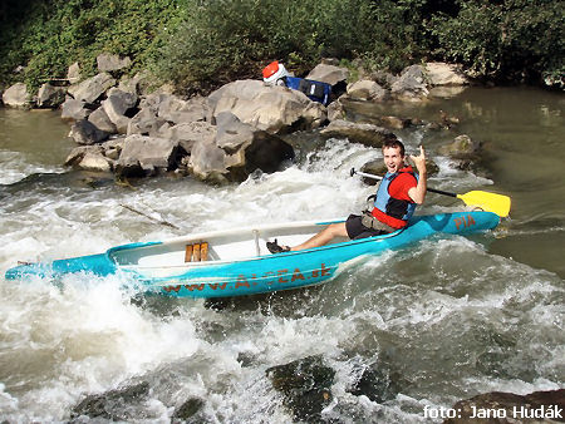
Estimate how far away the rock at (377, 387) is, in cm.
397.5
